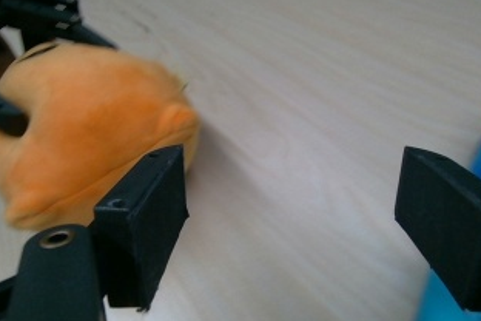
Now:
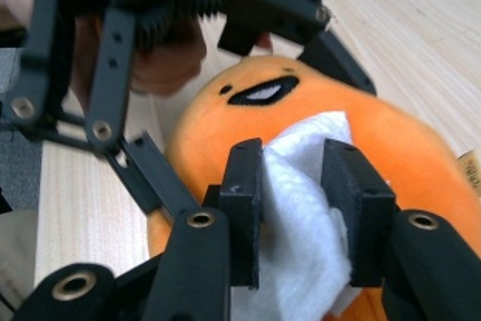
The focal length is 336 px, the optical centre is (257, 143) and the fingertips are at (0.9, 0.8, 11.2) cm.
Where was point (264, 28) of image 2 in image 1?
[50, 35]
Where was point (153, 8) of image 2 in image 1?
out of view
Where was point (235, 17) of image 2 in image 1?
[27, 31]
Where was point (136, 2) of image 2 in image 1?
out of view
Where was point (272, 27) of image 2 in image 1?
[52, 32]
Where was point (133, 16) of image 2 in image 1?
out of view
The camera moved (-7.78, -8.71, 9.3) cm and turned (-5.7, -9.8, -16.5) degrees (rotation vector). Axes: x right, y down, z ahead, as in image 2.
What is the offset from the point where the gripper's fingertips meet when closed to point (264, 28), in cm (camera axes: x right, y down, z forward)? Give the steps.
Match in image 1: (50, 35)
Lens distortion: small
Without the rotation = (50, 35) rotated by (5.7, 9.8, 16.5) degrees = (156, -38)
Disparity in x = 156 - 264 = -108 px
Pixels from centre = 156 - 257 = -101 px
Depth = (focal length * move right - pixels from centre * move ahead) / disparity = (336 * (-7.78) - (-101) * 9.3) / (-108) = (-2614.08 - (-939.3)) / (-108) = -1674.78 / (-108) = 15.5 cm
Right of the camera = (x - centre x) * depth / focal length = (264 - 257) * 15.5 / 336 = 0.3 cm
Down from the camera = (y - centre y) * depth / focal length = (28 - 143) * 15.5 / 336 = -5.3 cm
From the fingertips = (right, down, depth) - fingertips = (0.3, -5.3, 15.5) - (0.9, 0.8, 11.2) = (-0.6, -6.1, 4.3) cm
Between the fingers? no
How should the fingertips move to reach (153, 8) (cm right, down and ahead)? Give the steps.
Match in image 1: out of view, so can't triangulate
Depth ≈ 12.5 cm
Right of the camera = (x - centre x) * depth / focal length = (153 - 257) * 12.5 / 336 = -3.9 cm
Down from the camera = (y - centre y) * depth / focal length = (8 - 143) * 12.5 / 336 = -5.0 cm
From the fingertips = (right, down, depth) - fingertips = (-3.9, -5.0, 12.5) - (0.9, 0.8, 11.2) = (-4.8, -5.8, 1.3) cm
Between the fingers? no
